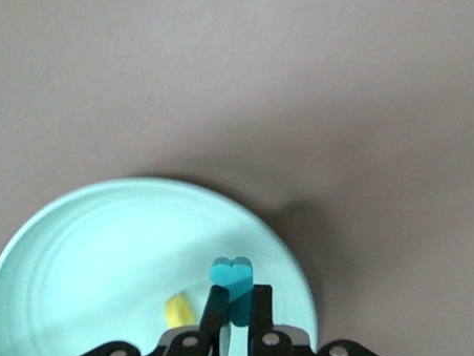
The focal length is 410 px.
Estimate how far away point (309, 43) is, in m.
0.236
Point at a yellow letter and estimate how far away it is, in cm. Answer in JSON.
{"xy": [177, 310], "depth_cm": 24.9}
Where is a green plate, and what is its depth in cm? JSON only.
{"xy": [73, 256], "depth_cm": 25.2}
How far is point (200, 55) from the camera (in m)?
0.237
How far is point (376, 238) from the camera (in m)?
0.259
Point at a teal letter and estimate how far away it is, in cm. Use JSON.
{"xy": [232, 275], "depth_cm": 16.0}
